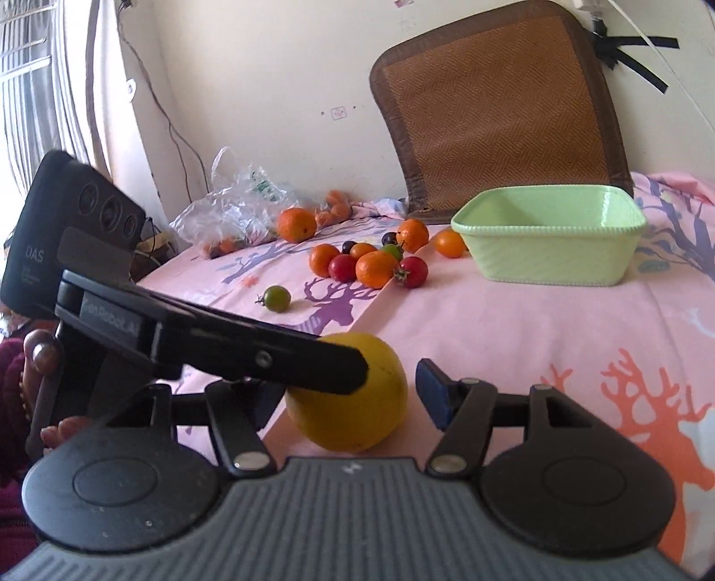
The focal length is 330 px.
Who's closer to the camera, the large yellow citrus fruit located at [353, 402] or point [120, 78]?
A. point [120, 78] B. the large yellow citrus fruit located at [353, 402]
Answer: B.
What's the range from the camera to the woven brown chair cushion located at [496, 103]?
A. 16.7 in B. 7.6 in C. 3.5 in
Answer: A.
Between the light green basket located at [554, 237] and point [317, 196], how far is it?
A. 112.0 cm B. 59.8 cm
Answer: B.
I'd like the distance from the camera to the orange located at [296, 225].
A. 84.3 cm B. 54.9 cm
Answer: B.
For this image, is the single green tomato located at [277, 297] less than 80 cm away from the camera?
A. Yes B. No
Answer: A.
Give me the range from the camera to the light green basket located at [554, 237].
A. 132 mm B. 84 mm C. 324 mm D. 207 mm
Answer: D.
